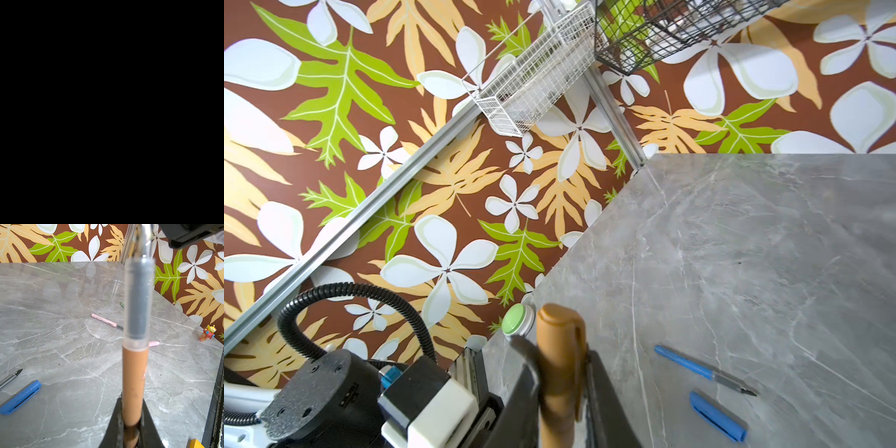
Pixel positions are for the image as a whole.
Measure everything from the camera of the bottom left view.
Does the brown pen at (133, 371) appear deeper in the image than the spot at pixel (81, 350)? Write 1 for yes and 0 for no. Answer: 0
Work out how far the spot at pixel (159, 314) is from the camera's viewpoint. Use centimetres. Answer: 51.2cm
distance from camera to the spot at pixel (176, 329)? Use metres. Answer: 0.478m
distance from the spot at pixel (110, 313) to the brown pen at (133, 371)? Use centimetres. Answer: 38.6cm
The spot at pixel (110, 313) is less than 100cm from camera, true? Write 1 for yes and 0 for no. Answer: 1
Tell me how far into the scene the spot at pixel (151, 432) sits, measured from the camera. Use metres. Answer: 0.063m
